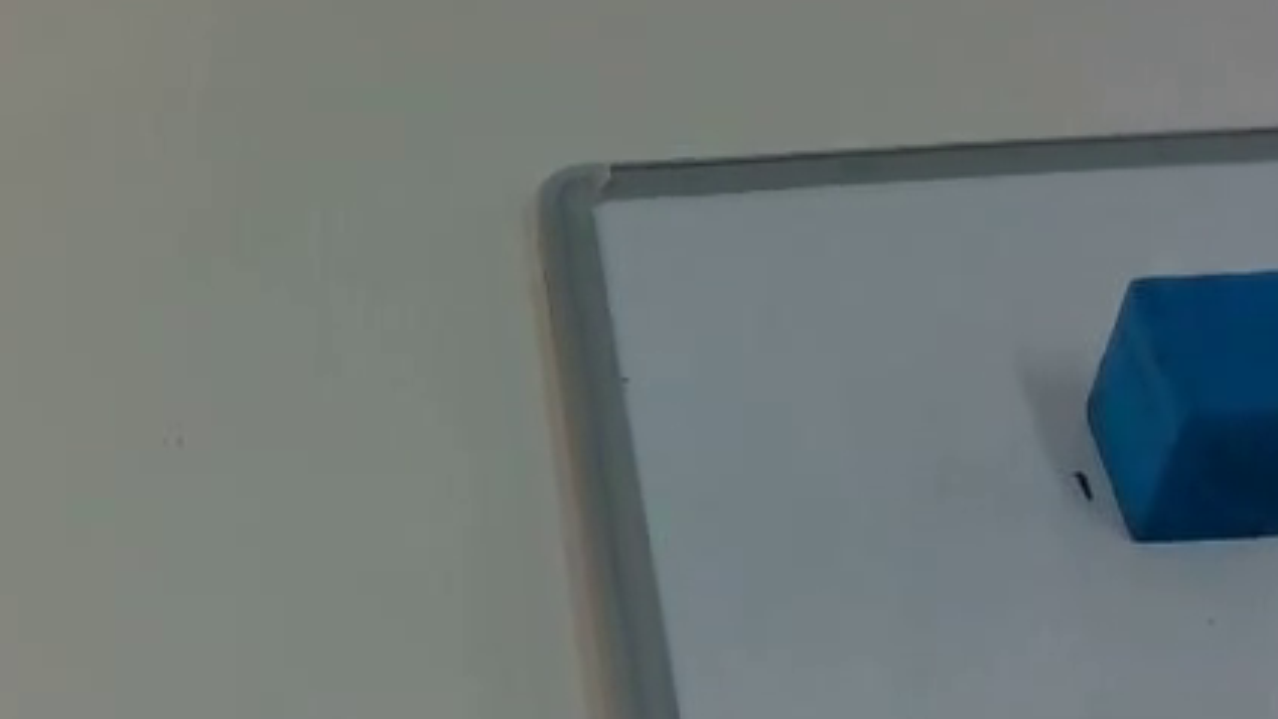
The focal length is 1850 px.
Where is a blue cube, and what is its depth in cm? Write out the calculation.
Position in the image: (1234, 391)
Endpoints: (1222, 277), (1237, 537)
Size in the image = sqrt((1237 - 1222)^2 + (537 - 277)^2) = 260 px
Actual size: about 6.8 cm
Depth = focal length * actual size / size in the image = 1850 * 6.8 / 260 = 48.4 cm
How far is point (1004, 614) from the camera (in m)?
0.484
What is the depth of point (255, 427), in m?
0.538
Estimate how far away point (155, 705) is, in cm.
47.4
